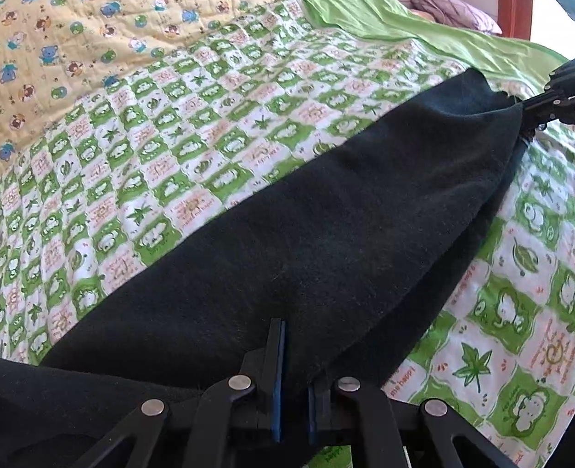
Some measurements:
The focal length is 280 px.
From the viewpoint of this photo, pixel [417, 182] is 6.5 in away.
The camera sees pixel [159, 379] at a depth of 4.6 in.
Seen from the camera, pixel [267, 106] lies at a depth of 12.4 in.
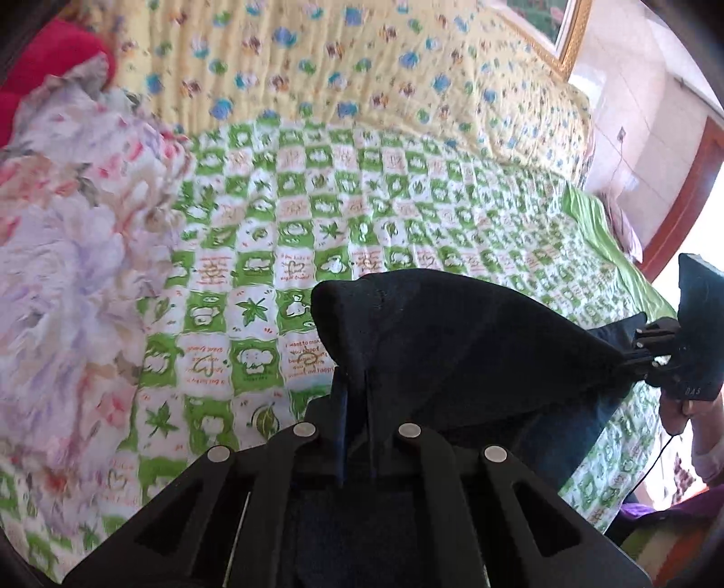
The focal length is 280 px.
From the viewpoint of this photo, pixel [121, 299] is 7.1 in away.
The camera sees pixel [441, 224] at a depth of 15.1 in.
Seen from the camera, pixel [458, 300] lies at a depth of 6.0 in.
